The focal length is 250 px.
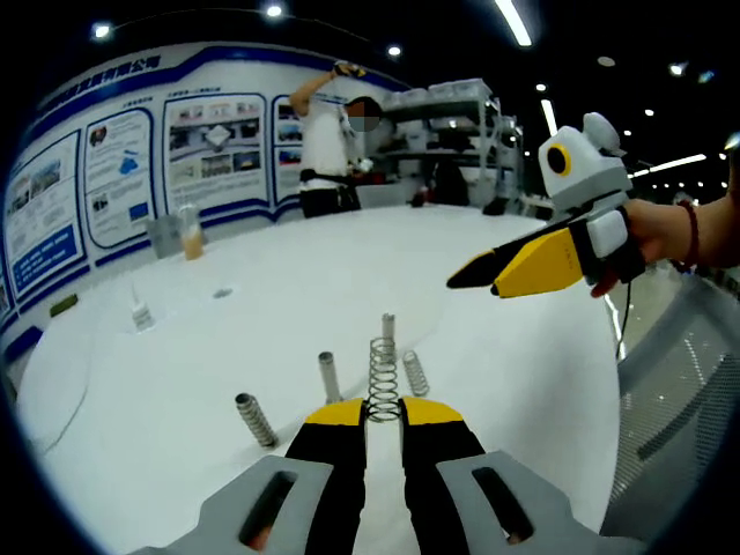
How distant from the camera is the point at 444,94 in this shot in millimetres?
1871

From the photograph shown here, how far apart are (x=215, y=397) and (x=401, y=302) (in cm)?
28.3

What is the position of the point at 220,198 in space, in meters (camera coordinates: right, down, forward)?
(-1.321, -0.722, 1.691)

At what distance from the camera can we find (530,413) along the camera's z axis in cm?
16.7

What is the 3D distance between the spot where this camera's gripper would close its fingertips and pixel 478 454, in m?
0.065

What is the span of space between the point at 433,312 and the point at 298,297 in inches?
8.40

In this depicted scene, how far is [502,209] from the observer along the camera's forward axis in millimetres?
1313

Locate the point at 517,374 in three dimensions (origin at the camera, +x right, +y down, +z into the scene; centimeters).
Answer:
(15.0, 9.6, 21.5)

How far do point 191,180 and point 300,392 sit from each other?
6.859ft

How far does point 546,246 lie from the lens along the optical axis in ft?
0.297

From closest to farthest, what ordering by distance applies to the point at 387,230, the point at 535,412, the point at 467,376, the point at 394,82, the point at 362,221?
the point at 535,412
the point at 467,376
the point at 387,230
the point at 362,221
the point at 394,82

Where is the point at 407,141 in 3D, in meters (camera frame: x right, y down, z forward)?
(0.362, -1.613, 2.449)

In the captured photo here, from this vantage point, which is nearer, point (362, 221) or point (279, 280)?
point (279, 280)

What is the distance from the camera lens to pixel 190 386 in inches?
7.62

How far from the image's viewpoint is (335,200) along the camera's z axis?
1424mm

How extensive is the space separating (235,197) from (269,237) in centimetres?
141.3

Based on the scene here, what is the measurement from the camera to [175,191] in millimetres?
1358

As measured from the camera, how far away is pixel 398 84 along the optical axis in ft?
8.871

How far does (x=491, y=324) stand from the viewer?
303mm

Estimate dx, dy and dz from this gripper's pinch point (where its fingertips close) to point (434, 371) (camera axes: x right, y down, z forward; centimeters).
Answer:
(5.6, 3.2, 11.8)

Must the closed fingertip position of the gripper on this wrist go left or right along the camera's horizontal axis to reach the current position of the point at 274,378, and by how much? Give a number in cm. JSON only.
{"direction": "left", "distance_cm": 10.7}

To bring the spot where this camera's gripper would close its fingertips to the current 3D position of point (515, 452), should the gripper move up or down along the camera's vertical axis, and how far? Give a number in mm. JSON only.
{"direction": "down", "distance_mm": 74}

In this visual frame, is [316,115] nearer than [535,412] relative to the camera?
No

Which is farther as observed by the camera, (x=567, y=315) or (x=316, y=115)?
(x=316, y=115)

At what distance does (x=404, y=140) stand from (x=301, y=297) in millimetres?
2711

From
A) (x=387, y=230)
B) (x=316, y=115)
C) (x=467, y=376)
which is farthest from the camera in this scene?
(x=316, y=115)

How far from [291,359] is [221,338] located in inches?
4.71
